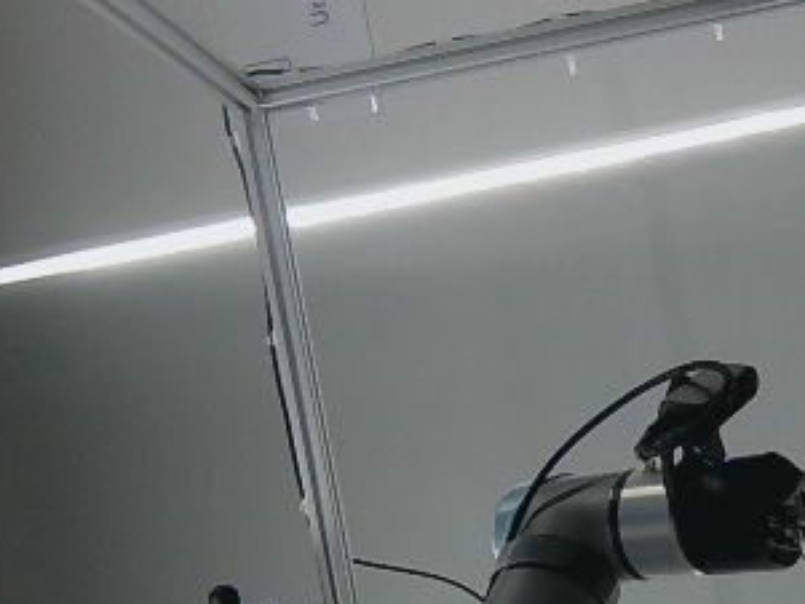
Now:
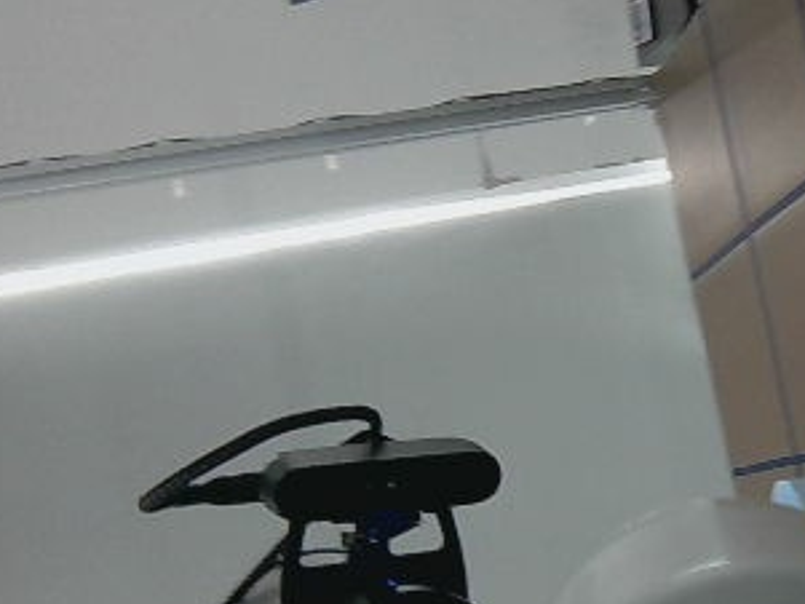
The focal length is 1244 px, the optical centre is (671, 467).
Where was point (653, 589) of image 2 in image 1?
moved
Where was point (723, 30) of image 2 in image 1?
out of view
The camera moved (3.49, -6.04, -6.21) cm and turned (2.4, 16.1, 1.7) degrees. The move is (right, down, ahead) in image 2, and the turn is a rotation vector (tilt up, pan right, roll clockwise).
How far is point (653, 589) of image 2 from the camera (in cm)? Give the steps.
Same point in image 1: it moved, so can't triangulate
Estimated depth ≈ 13.8 cm
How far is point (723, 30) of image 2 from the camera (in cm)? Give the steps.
Same point in image 1: out of view, so can't triangulate
Estimated depth ≈ 107.0 cm
